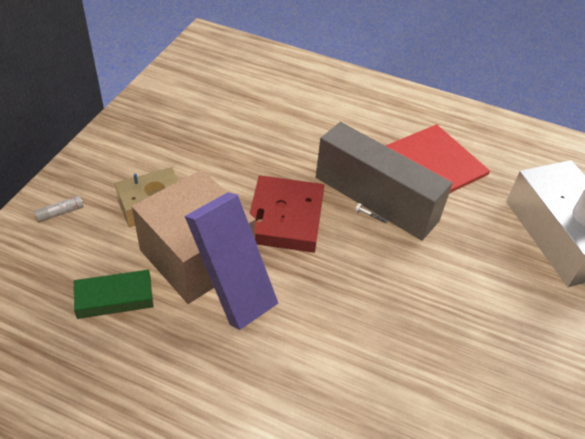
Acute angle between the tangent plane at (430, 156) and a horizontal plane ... 0°
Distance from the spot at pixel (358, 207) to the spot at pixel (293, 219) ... 3 in
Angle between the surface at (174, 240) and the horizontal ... 0°
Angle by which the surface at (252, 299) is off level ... 57°
